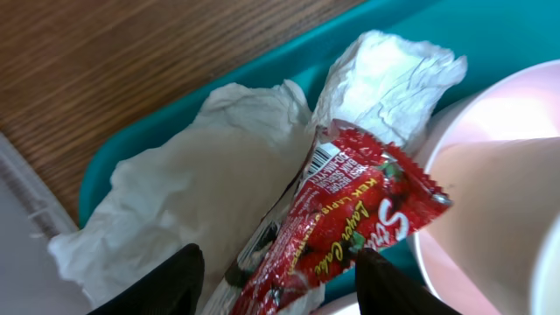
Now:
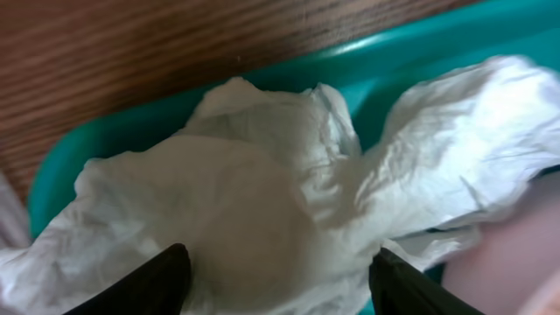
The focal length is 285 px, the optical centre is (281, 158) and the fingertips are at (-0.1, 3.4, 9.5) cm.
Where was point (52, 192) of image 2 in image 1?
[95, 185]
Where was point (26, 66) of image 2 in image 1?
[63, 110]
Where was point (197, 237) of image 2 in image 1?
[201, 203]
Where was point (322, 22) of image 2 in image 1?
[263, 40]
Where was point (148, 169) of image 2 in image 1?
[164, 158]
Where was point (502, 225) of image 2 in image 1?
[417, 148]
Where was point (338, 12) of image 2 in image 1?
[273, 32]
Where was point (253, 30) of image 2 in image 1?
[218, 54]
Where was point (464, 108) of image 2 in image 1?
[350, 66]
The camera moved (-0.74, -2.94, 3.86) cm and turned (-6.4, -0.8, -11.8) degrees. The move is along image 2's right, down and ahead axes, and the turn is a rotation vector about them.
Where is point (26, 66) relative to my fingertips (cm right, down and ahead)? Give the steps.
Same point in image 1: (63, 110)
Lens distortion: small
With the camera's turn undone = (63, 110) rotated by (6.4, 0.8, 11.8) degrees = (80, 33)
Shift in x = 80 - 26 = 54 px
Pixels from centre = 80 - 281 = -201 px
Depth = (focal length × move right - pixels from centre × move ahead) / shift = (285 × (-0.74) - (-201) × 3.86) / 54 = (-210.9 - (-775.86)) / 54 = 564.96 / 54 = 10.5 cm
Right of the camera = (x - centre x) × depth / focal length = (26 - 281) × 10.5 / 285 = -9.4 cm
Down from the camera = (y - centre y) × depth / focal length = (66 - 158) × 10.5 / 285 = -3.4 cm
Offset = (right, down, depth) - fingertips = (-9.4, -3.4, 10.5) - (-0.1, 3.4, 9.5) = (-9.3, -6.8, 1.0) cm
Would closing now pinch that exact spot? no
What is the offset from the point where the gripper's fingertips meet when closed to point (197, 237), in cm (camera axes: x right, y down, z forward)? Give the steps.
Same point in image 1: (201, 203)
Lens distortion: small
With the camera's turn undone = (201, 203) rotated by (6.4, 0.8, 11.8) degrees = (202, 154)
Shift in y = 154 - 237 = -83 px
Pixels from centre = 154 - 158 = -4 px
Depth = (focal length × move down - pixels from centre × move ahead) / shift = (285 × (-2.94) - (-4) × 3.86) / (-83) = (-837.9 - (-15.44)) / (-83) = -822.46 / (-83) = 9.9 cm
Right of the camera = (x - centre x) × depth / focal length = (197 - 281) × 9.9 / 285 = -2.9 cm
Down from the camera = (y - centre y) × depth / focal length = (237 - 158) × 9.9 / 285 = 2.7 cm
Offset = (right, down, depth) - fingertips = (-2.9, 2.7, 9.9) - (-0.1, 3.4, 9.5) = (-2.8, -0.7, 0.4) cm
Would closing now pinch that exact spot? maybe
